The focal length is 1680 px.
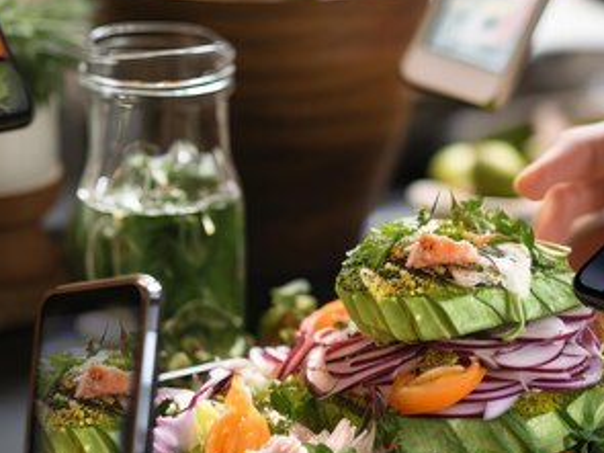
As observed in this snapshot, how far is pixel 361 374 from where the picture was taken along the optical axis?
42.1 inches

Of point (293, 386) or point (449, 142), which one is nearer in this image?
point (293, 386)

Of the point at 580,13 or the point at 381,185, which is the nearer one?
the point at 381,185

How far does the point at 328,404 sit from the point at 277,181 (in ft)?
1.78

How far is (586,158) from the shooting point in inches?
53.9

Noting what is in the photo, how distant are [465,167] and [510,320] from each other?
0.74m

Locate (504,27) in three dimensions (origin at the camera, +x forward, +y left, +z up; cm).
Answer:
(150, -18, 18)

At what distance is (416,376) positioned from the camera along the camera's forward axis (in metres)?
1.04

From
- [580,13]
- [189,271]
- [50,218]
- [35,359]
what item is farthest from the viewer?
[580,13]

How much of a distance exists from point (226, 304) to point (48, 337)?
42 cm

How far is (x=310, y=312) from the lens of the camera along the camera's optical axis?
1327mm

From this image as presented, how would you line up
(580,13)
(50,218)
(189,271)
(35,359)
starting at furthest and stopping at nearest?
(580,13)
(50,218)
(189,271)
(35,359)

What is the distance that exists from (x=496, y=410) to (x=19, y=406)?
0.42m

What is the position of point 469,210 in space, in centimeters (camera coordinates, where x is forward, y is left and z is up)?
(112, -11, 1)

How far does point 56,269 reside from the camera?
1493mm

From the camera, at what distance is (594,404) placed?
108 cm

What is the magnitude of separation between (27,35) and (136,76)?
13cm

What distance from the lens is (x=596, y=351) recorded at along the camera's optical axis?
1085mm

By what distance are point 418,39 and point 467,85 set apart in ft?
0.23

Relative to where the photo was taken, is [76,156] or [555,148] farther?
[76,156]

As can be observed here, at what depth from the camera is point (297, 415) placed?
1.10m

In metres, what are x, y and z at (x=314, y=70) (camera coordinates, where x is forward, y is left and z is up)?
(1.57, -0.01, 0.14)

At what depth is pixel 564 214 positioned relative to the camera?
1396mm
